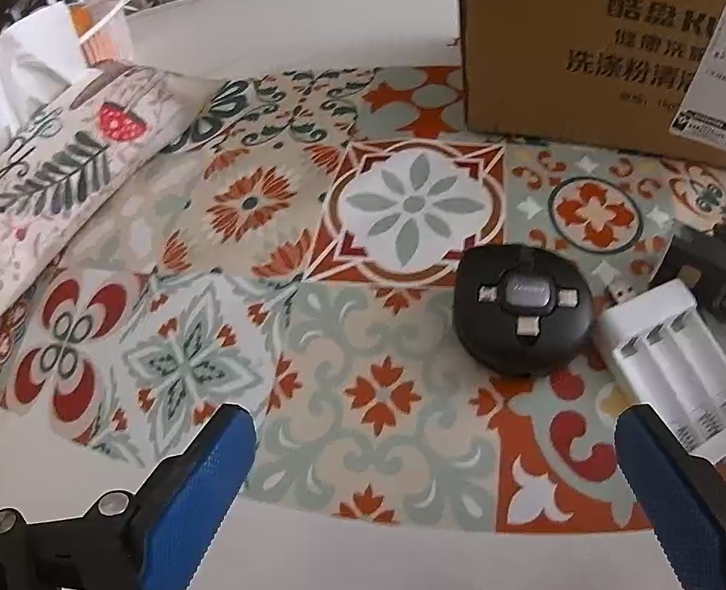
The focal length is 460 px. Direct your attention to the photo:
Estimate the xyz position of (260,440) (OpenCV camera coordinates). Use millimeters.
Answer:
(-43, 58, 176)

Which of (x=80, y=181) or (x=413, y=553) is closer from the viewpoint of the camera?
(x=413, y=553)

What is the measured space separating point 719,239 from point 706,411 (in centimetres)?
7.6

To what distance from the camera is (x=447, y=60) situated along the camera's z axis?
305mm

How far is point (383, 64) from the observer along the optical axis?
315 mm

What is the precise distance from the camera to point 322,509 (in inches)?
6.18

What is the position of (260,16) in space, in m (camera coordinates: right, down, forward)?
(-0.124, -0.300, 0.427)

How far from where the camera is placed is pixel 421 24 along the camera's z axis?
349mm

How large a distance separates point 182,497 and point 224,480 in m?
0.019

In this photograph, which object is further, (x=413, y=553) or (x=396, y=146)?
(x=396, y=146)

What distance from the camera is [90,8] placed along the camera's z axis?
1.435 feet

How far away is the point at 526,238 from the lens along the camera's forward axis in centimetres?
20.4

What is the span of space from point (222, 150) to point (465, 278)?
20.0 cm

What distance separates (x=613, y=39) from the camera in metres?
0.168

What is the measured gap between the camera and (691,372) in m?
0.145

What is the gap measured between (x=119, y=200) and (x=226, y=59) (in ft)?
0.594

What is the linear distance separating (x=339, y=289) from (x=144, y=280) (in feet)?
0.380

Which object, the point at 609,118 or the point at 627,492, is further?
the point at 609,118

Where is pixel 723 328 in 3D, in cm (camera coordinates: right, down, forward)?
(15.9, 1.7, 15.8)

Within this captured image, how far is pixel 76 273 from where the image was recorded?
0.830ft

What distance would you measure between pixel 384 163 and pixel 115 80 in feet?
0.676

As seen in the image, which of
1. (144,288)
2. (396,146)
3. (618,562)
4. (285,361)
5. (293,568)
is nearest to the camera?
(618,562)

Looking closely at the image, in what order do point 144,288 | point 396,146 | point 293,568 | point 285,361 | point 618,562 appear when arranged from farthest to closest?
point 396,146
point 144,288
point 285,361
point 293,568
point 618,562
